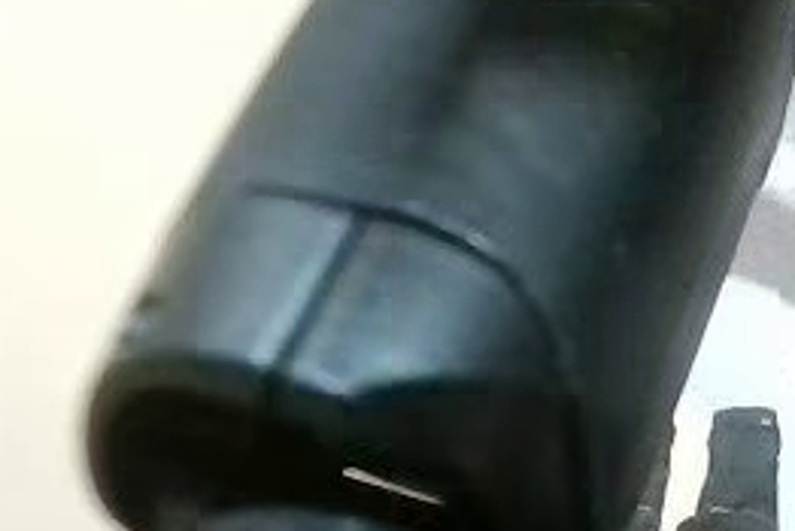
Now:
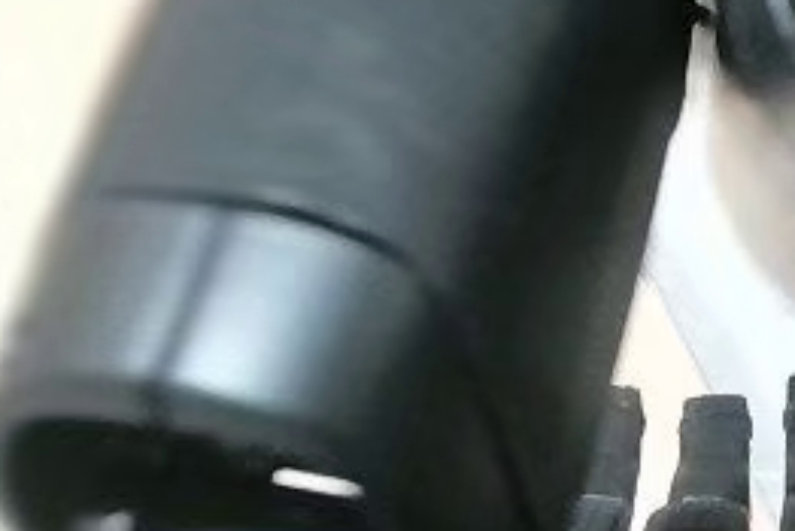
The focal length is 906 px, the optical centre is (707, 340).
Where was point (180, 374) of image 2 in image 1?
moved
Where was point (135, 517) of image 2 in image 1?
on the gripper
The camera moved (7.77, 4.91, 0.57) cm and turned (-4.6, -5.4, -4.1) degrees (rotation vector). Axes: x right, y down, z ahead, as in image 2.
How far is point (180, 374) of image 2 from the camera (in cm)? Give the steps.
Match in image 1: it moved, so can't triangulate
Depth by eye ≈ 4.7 cm
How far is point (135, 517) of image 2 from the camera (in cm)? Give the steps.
Match in image 1: it moves with the camera, so can't triangulate
Depth by eye ≈ 5.4 cm
